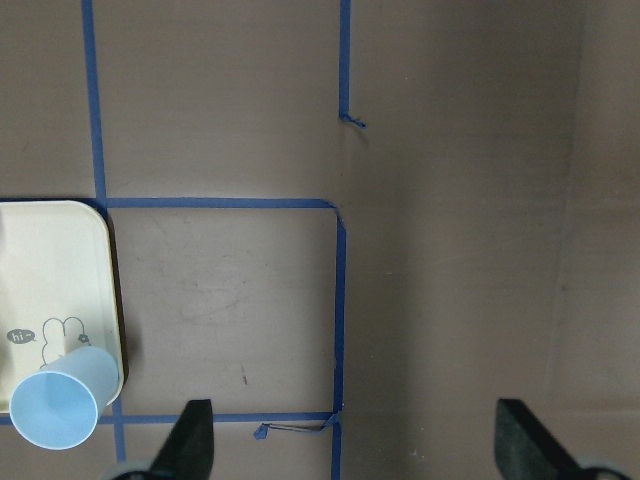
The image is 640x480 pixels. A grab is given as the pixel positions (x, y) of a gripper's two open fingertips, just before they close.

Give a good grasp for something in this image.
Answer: [[46, 348], [123, 406]]

